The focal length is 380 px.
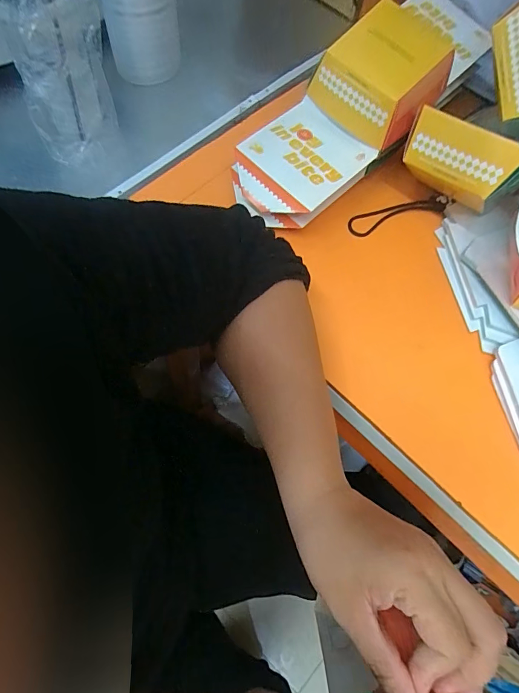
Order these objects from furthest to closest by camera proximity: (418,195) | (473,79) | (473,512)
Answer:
(473,79) → (418,195) → (473,512)

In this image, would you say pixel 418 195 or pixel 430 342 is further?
pixel 418 195

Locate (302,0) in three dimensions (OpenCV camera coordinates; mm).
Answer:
(64, -548, 648)

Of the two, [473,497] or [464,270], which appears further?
[464,270]

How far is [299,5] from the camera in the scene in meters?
0.659

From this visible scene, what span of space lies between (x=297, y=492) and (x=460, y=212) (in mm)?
389

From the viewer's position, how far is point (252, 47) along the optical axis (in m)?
0.796

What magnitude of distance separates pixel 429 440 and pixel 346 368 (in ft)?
0.328

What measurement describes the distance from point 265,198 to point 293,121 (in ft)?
0.342

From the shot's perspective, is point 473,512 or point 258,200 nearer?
point 473,512

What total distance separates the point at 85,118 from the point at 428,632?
0.573 m

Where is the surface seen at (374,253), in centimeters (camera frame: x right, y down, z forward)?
(12.7, -10.1, 44.8)

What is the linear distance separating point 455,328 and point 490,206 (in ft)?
0.542

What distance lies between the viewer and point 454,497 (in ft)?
1.135

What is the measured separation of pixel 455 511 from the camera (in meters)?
0.346

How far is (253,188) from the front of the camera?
0.407 m

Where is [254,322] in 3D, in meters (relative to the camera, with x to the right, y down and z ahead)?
(-0.005, -0.017, 0.300)

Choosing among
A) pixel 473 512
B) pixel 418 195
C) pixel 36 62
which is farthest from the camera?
pixel 418 195

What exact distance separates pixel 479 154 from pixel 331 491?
33.6 centimetres

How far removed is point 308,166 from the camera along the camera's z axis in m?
0.410

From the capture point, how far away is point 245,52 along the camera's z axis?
80.9 cm

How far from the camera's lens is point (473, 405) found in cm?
38.5

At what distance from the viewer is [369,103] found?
0.404 metres
